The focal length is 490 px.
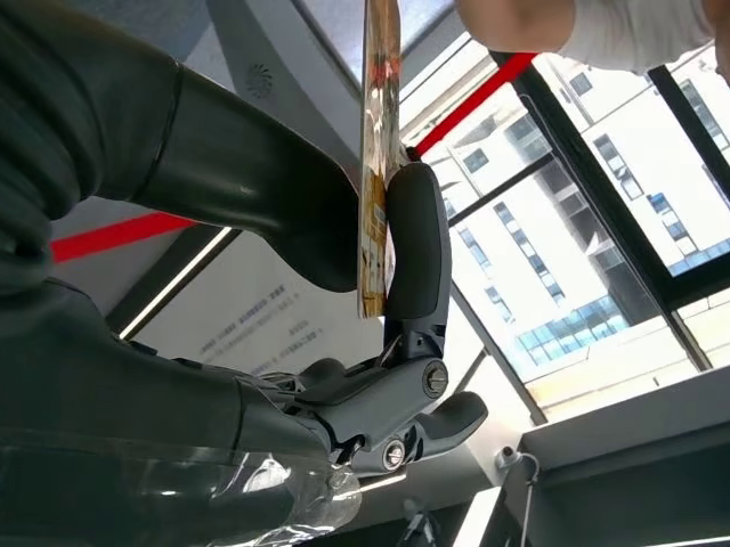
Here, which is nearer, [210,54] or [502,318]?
[210,54]

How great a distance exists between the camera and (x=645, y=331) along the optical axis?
3.850 meters

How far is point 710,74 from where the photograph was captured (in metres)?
3.120

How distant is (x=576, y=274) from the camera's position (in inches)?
157.65

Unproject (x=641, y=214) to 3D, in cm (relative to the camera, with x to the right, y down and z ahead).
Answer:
(207.9, -44.2, 355.1)

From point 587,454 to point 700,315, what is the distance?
1.393 meters

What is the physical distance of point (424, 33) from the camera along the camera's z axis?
3.598 m

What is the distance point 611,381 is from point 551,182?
180.5cm

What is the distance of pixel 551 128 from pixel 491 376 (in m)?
2.111

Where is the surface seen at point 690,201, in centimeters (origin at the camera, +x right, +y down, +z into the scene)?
(234.0, -52.2, 336.7)

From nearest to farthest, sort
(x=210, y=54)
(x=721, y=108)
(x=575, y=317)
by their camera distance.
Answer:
(x=210, y=54) < (x=721, y=108) < (x=575, y=317)

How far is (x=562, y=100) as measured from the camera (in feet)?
11.878

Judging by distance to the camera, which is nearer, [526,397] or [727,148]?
[727,148]

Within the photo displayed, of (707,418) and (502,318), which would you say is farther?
(502,318)

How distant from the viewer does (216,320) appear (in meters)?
4.354

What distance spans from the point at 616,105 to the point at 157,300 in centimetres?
418.5

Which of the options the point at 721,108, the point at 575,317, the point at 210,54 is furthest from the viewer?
the point at 575,317

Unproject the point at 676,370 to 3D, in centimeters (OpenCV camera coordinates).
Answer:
(254.0, 79.5, 380.6)

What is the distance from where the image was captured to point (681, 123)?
325.0 cm

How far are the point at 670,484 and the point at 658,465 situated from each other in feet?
0.511

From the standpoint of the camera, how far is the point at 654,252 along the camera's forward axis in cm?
355.0

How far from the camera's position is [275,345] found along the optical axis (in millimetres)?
4070

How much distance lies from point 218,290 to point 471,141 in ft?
8.193
